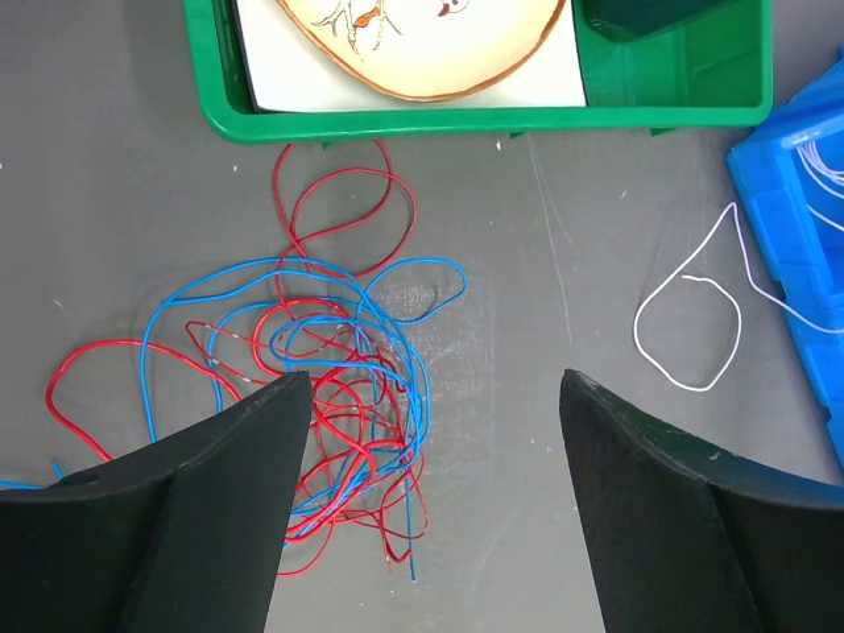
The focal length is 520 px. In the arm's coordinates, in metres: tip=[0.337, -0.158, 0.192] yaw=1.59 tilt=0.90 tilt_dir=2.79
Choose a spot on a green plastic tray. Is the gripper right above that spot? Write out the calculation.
Green plastic tray: at (699, 73)
Where the gripper would land: (314, 337)
Error right in the image ≈ 0.289 m
Error up in the image ≈ 0.191 m
Image right, in the arm's axes = (cos(yaw), sin(yaw)) = (cos(1.59), sin(1.59)) = (-0.019, 1.000)
Image up, in the arm's axes = (-sin(yaw), cos(yaw)) = (-1.000, -0.019)
Move = error right × image right + error up × image up = 0.289 × (-0.019, 1.000) + 0.191 × (-1.000, -0.019) = (-0.196, 0.285) m
Target = tip + move = (0.337, -0.158) + (-0.196, 0.285) = (0.141, 0.127) m
Distance to move = √((-0.196)² + 0.285²) = 0.346 m
Lined up (within 0.02 m)? 0.346 ≥ 0.02, so no
